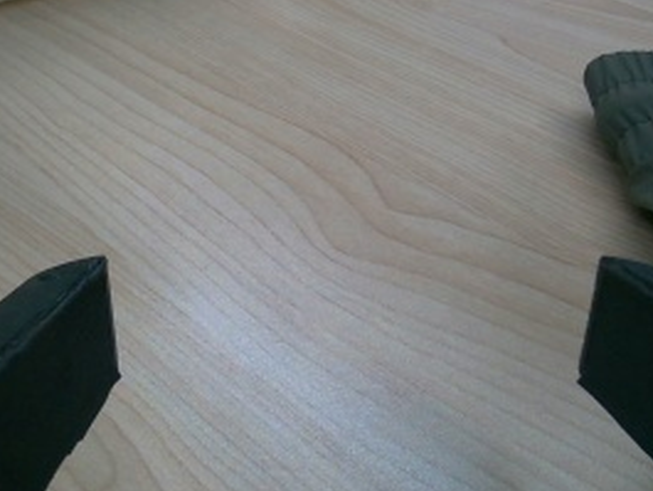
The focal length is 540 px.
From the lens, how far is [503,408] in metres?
0.14

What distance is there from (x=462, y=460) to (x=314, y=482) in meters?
0.04

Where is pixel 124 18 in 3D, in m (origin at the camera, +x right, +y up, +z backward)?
(-0.106, 0.119, -0.275)

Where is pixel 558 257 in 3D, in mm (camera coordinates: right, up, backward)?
(72, -4, -170)

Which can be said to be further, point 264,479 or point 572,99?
point 572,99

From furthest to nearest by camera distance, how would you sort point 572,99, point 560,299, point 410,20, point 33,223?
point 410,20
point 572,99
point 33,223
point 560,299

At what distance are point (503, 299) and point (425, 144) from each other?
7.0cm

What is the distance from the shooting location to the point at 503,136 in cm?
20.3

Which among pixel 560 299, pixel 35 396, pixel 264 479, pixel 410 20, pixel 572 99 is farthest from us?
pixel 410 20

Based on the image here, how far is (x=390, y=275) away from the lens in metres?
0.17

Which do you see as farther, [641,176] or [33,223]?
[33,223]

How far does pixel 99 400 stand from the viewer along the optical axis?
8.5cm

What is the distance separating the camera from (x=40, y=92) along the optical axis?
240 mm

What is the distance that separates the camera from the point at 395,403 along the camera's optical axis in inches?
5.69

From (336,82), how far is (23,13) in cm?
18.9

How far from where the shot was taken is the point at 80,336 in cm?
7.9

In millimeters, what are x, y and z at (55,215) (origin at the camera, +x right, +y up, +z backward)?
(-100, 11, -193)

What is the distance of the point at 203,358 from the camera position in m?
0.15

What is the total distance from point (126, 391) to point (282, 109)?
12.7cm

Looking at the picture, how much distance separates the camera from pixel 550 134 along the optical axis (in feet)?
0.67

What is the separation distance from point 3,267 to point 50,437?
0.438 feet

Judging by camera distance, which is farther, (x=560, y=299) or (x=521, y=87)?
(x=521, y=87)

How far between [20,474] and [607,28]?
0.27 m
